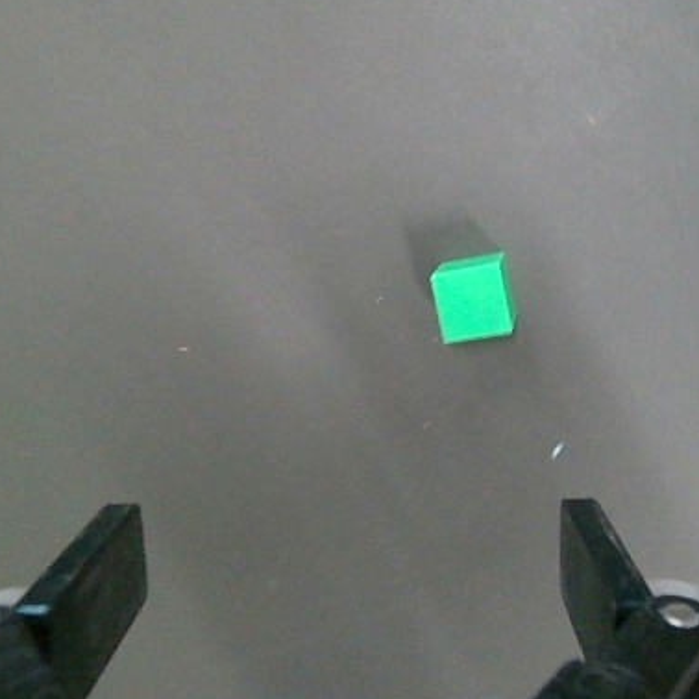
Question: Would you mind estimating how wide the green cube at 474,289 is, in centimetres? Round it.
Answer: 4 centimetres

